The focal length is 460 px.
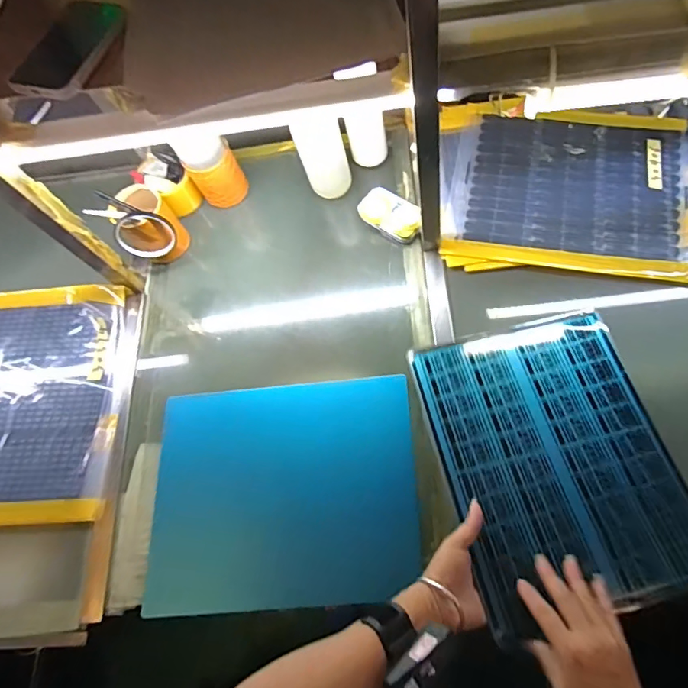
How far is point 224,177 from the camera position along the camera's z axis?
78.3cm

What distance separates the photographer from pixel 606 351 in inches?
24.01

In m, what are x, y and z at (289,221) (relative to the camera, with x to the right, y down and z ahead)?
(-0.094, -0.219, 0.845)

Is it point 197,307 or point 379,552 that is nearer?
point 379,552

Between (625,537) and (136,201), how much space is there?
0.831 metres

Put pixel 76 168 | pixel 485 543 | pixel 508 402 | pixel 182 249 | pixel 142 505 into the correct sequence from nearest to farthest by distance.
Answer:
pixel 485 543, pixel 508 402, pixel 142 505, pixel 182 249, pixel 76 168

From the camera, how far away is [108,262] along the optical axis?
714 millimetres

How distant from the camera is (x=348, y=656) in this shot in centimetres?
39.7

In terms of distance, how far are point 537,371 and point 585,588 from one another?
27.1cm

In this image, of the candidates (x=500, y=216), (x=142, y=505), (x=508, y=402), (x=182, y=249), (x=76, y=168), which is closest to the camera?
(x=508, y=402)

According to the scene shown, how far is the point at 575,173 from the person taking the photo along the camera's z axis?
0.726 m

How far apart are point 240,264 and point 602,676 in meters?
0.765

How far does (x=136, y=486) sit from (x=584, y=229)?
0.760 meters

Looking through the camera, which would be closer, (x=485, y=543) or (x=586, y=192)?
(x=485, y=543)

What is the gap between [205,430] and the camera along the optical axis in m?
0.681

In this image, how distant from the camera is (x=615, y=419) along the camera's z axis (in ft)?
1.860

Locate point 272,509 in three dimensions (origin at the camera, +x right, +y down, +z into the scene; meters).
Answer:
(-0.098, 0.235, 0.665)

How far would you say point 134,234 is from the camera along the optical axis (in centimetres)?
72.7

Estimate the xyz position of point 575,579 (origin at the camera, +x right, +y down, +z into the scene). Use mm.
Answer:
(251, 254, 466)

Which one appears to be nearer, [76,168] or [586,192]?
[586,192]

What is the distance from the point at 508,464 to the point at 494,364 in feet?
0.465

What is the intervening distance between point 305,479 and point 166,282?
1.307ft

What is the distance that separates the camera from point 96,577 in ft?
2.043
